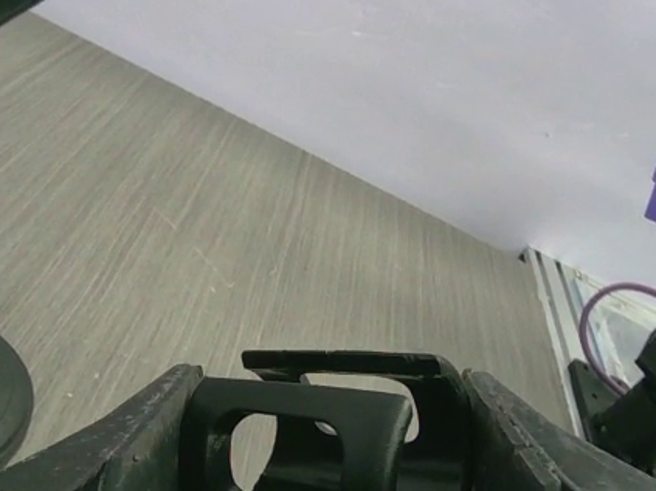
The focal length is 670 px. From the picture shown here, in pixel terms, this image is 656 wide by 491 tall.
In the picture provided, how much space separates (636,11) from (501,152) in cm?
19.0

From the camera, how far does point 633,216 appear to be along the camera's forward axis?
0.790m

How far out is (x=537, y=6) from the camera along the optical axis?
68.6 centimetres

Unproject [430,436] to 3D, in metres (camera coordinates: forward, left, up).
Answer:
(0.120, -0.019, -0.035)

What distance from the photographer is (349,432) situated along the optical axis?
0.334 ft

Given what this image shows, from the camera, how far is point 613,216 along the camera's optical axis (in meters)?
0.792

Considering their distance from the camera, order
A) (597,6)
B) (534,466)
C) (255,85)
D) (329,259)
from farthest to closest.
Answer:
(255,85) → (597,6) → (329,259) → (534,466)

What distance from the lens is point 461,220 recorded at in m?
0.806

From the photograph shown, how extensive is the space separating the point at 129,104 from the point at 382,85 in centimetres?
26.4

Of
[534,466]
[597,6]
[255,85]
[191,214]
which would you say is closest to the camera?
[534,466]

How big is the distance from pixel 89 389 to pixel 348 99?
469 mm

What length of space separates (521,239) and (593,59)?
8.61 inches

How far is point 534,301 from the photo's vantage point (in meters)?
0.723

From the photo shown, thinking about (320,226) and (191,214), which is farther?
(320,226)

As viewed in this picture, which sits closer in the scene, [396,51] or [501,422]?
[501,422]

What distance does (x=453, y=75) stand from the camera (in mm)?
724

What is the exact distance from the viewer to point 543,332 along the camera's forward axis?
67.8cm

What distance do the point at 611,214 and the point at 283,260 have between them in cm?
44.1

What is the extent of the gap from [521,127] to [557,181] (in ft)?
0.267

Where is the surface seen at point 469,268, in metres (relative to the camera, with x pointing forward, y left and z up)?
(0.713, -0.151, -0.026)

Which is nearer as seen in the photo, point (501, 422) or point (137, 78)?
point (501, 422)

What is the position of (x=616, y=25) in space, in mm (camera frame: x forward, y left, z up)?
(688, -292, 221)

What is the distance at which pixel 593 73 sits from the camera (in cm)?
71.2
